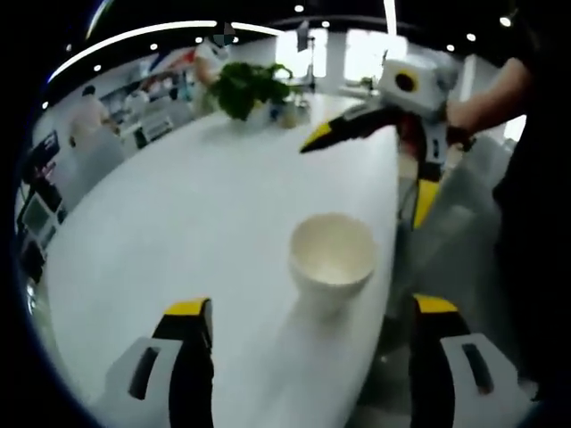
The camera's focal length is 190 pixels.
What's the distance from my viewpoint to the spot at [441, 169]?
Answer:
~14.5 centimeters
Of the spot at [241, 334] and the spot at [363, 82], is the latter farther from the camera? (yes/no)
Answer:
yes
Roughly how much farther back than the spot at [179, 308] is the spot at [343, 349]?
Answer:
~9.7 centimeters
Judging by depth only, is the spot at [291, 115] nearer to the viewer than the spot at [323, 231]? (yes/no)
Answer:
no
